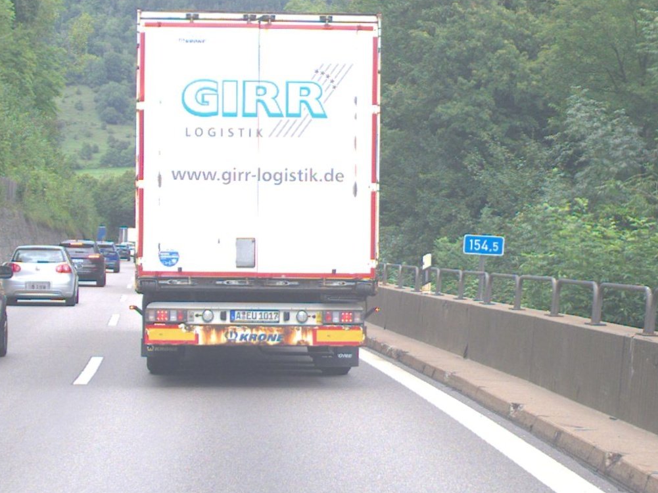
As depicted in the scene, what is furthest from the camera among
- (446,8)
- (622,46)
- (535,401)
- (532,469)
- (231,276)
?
(446,8)

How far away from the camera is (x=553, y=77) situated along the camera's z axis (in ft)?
240

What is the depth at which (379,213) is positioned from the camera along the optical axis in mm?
22936

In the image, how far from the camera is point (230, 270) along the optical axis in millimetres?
22906

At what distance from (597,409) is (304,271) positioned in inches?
174

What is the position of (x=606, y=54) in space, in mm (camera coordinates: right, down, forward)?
(7568, -5203, 61563)

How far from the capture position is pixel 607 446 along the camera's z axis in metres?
15.9

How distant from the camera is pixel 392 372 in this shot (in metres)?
26.5

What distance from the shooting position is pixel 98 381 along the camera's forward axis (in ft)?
80.0

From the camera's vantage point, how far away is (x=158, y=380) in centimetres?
2466

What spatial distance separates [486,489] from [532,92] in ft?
197

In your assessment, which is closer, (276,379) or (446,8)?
(276,379)

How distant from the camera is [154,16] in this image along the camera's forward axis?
22.7 metres

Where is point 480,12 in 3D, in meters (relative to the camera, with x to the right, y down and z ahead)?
(5.02, -7.67, 74.60)

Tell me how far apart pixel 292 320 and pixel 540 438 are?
571cm

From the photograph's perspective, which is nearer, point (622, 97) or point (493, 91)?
point (622, 97)

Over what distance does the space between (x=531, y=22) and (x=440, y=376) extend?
1954 inches

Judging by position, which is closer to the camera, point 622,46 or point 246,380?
point 246,380

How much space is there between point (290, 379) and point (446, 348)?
537 centimetres

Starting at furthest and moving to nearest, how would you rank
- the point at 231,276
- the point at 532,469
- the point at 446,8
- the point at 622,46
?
the point at 446,8 > the point at 622,46 > the point at 231,276 > the point at 532,469

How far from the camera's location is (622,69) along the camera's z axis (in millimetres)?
59043

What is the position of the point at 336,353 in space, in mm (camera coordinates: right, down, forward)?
(80, 1168, 24698)

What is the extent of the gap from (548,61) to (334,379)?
37.6 meters
